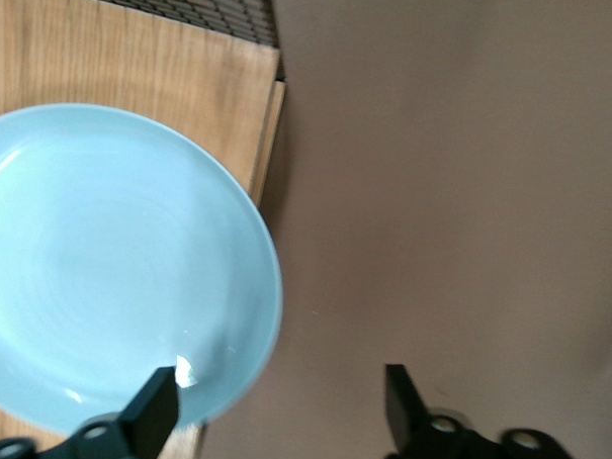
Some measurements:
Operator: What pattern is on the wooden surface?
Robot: It has a streaky wood grain pattern.
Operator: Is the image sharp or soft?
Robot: Somewhat soft and slightly blurry
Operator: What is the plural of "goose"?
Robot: The plural of "goose" is "geese".
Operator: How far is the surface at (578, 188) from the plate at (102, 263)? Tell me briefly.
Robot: Measured in 3D, the distance from the surface at (578, 188) to the plate at (102, 263) is 41.7 cm.
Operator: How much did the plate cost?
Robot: I can't tell the price of the plate from the photo.
